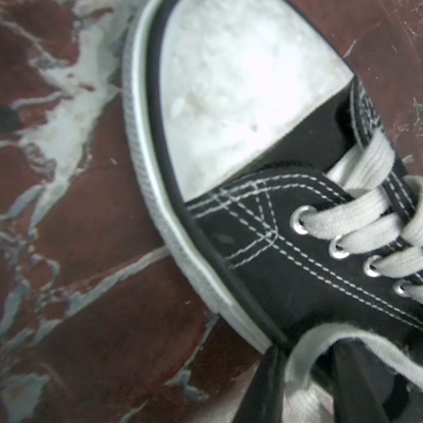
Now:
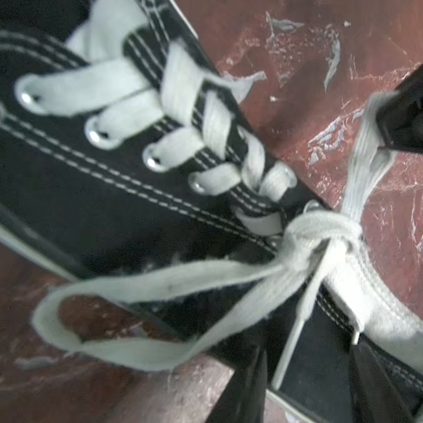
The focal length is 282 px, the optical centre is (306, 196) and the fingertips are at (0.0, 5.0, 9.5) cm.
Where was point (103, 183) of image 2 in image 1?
[330, 287]
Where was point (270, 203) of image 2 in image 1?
out of view
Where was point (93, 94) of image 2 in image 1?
[352, 222]
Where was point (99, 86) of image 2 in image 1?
[358, 215]
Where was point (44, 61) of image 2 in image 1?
[316, 194]
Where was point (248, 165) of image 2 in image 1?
out of view
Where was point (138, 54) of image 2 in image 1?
[392, 188]
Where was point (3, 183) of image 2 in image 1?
[265, 291]
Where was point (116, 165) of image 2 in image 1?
[342, 272]
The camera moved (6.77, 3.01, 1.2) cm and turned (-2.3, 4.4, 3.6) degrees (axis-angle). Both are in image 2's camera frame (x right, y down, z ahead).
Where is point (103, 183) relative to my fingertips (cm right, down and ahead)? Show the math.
Match in image 1: (330, 287)
Lens distortion: small
Without the rotation = (330, 287) rotated by (2.3, -4.4, -3.6) degrees = (313, 273)
Parallax in x = 313 - 103 = 210 px
Pixels from centre = 313 - 306 = 7 px
Depth = (focal length * move right - pixels from centre * move ahead) / parallax = (282 * 6.77 - 7 * 1.2) / 210 = (1909.14 - 8.4) / 210 = 1900.74 / 210 = 9.1 cm
Right of the camera = (x - centre x) * depth / focal length = (103 - 306) * 9.1 / 282 = -6.6 cm
Down from the camera = (y - centre y) * depth / focal length = (183 - 196) * 9.1 / 282 = -0.4 cm
Offset = (right, down, depth) - fingertips = (-6.6, -0.4, 9.1) - (0.0, 5.0, 9.5) = (-6.6, -5.4, -0.4) cm
Would the fingertips close on that exact spot? no
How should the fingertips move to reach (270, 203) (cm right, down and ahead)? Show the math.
Match in image 1: out of view, so can't triangulate
Depth by eye ~ 9.2 cm
Right of the camera = (x - centre x) * depth / focal length = (270 - 306) * 9.2 / 282 = -1.2 cm
Down from the camera = (y - centre y) * depth / focal length = (203 - 196) * 9.2 / 282 = 0.2 cm
Offset = (right, down, depth) - fingertips = (-1.2, 0.2, 9.2) - (0.0, 5.0, 9.5) = (-1.2, -4.8, -0.3) cm
Would the fingertips close on that exact spot? no
